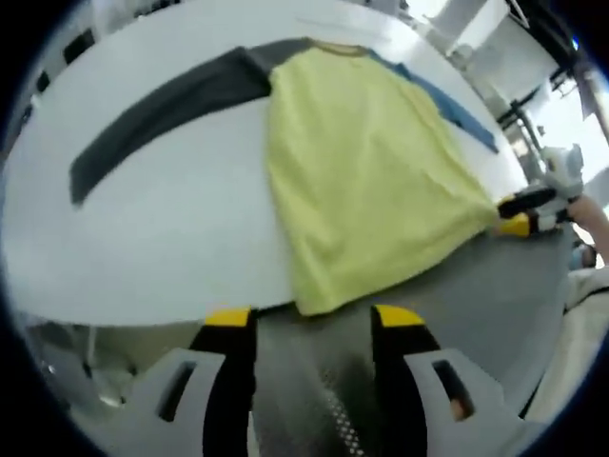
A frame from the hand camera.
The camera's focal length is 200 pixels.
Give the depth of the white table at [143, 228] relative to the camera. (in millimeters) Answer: 136 millimeters
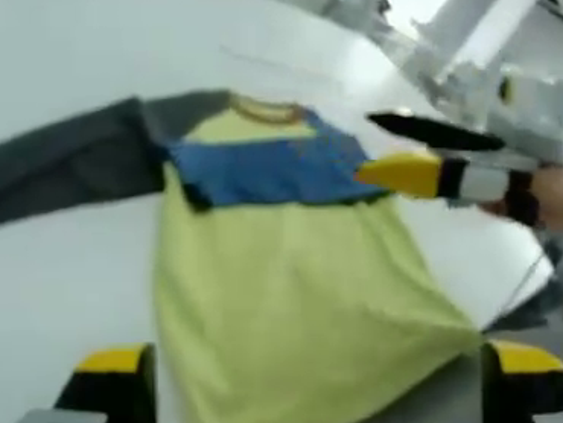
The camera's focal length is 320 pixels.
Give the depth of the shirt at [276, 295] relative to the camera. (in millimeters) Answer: 273 millimeters
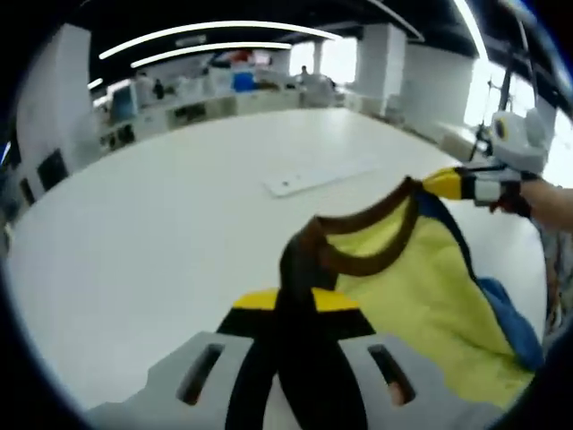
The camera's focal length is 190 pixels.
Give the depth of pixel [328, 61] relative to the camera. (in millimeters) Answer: 3889 millimeters
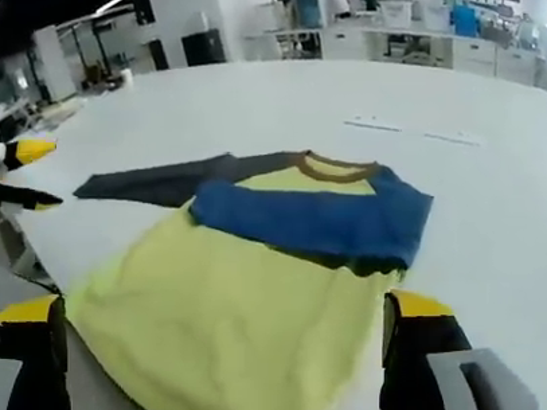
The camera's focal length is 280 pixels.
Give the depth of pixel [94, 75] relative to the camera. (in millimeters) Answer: 4631 millimeters
